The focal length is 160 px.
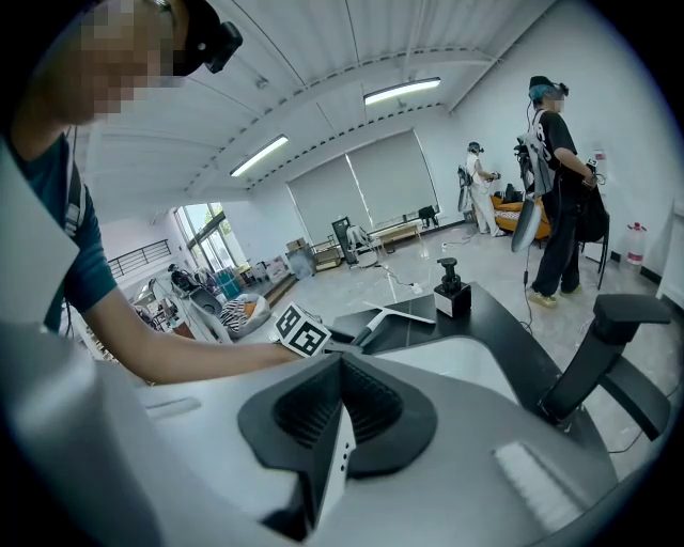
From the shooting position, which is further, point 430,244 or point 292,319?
point 430,244

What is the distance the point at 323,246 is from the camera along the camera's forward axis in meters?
4.60

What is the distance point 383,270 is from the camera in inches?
115.37

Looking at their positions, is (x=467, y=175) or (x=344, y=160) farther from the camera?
(x=344, y=160)

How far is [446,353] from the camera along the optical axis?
0.29 meters

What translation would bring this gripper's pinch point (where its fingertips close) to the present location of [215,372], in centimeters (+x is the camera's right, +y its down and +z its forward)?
(-21.7, 12.5, 11.0)

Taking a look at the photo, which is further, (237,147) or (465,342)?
(237,147)

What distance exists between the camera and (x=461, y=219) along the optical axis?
3687mm

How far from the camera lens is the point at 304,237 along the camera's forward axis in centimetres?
469.5

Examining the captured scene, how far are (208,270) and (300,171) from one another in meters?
5.82

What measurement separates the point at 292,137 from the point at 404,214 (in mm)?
3291

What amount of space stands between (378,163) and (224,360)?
185.13 inches

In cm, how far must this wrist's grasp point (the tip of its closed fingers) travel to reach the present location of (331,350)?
24.5

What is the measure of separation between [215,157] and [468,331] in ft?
12.38

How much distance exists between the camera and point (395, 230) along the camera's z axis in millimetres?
3627

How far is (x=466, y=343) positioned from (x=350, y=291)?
8.032ft

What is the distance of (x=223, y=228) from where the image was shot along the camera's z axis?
5.33 metres

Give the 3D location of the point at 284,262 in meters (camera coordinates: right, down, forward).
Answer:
(-1.811, -0.321, 4.993)

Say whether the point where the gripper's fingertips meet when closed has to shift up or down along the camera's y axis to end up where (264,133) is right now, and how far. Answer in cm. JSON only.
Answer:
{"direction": "up", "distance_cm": 246.4}

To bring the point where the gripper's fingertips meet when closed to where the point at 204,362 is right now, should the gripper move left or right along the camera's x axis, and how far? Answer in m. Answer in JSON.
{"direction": "left", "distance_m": 0.237}

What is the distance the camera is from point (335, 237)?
177.48 inches

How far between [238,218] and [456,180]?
6.57 meters

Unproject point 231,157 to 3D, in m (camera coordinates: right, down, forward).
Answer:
(-2.028, -2.115, 2.264)

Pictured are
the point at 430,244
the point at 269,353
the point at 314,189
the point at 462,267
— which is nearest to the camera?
the point at 269,353

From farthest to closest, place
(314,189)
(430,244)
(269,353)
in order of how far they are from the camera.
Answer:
(314,189)
(430,244)
(269,353)

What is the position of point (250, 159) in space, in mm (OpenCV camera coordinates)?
(-1561, -1936, 2233)

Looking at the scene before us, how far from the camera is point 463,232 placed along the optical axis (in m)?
3.08
